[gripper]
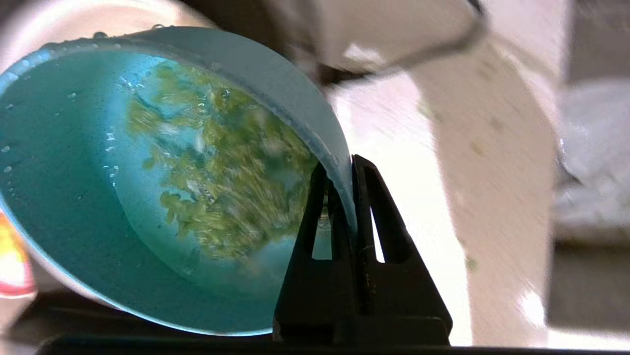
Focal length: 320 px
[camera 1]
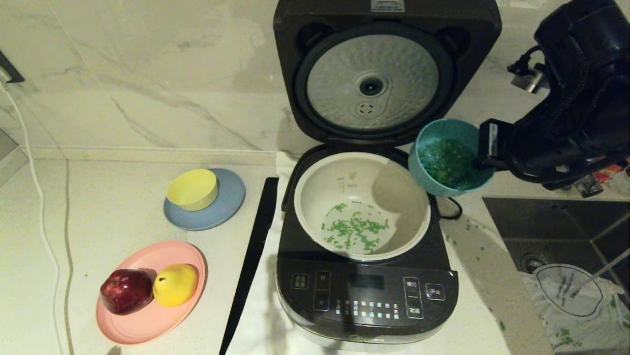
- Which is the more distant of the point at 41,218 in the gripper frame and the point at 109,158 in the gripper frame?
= point at 109,158 in the gripper frame
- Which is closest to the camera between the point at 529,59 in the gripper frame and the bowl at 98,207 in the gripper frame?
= bowl at 98,207 in the gripper frame
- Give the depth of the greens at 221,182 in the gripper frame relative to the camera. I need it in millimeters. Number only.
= 156
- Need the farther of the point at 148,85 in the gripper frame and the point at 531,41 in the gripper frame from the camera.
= point at 531,41 in the gripper frame
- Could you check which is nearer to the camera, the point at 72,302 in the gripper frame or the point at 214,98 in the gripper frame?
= point at 214,98 in the gripper frame
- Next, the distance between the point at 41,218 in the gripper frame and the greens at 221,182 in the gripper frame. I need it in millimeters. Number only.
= 74
